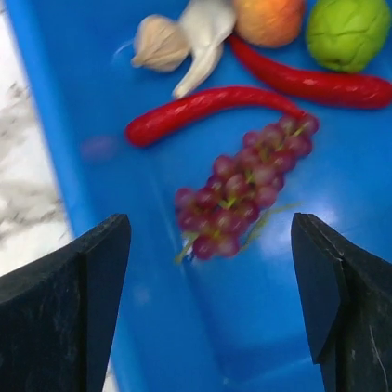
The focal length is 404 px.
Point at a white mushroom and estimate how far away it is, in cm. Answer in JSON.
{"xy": [205, 29], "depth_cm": 35.0}
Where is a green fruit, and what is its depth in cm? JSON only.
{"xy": [348, 27], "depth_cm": 31.2}
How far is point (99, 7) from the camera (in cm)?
33.0
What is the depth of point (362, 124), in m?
0.360
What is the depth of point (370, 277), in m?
0.085
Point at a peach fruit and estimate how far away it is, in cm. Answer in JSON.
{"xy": [269, 5], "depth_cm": 32.3}
